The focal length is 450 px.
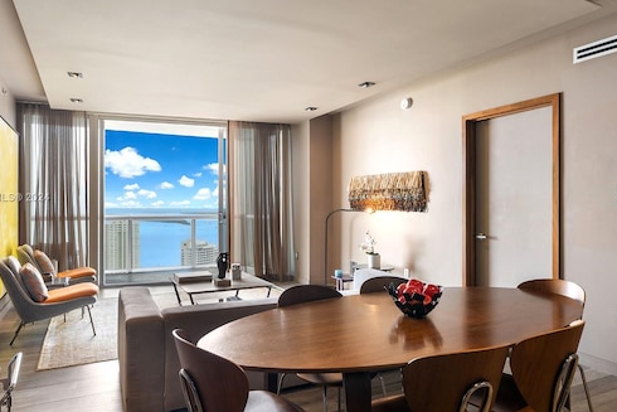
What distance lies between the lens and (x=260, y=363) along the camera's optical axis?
1474 mm

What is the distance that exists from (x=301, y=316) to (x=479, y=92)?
131 inches

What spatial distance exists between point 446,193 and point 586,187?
1458 mm

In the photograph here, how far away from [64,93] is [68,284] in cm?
214

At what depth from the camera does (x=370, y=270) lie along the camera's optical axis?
16.6 ft

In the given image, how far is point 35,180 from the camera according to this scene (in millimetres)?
5879

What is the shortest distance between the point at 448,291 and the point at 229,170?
4.69m

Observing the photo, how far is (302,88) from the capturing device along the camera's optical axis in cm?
491

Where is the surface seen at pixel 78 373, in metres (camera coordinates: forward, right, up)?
(3.21, -1.65, -1.20)

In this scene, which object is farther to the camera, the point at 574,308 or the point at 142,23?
the point at 142,23

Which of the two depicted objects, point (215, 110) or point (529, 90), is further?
point (215, 110)

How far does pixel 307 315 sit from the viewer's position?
214 centimetres

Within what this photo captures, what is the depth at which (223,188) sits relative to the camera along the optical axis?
702 cm

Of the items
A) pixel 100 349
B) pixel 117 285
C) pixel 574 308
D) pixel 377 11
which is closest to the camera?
pixel 574 308

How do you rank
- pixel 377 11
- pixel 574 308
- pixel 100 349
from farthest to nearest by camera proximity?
pixel 100 349 > pixel 377 11 > pixel 574 308

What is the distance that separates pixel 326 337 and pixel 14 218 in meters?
5.07

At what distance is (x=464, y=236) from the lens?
15.0 ft

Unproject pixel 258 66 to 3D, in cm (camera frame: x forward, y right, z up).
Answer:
(405, -45, 126)

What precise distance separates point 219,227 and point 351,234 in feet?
6.77

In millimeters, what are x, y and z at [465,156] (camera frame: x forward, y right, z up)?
(4566, 1556, 491)

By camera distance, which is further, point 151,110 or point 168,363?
point 151,110

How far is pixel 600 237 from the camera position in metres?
3.46

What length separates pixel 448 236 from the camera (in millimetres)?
4806
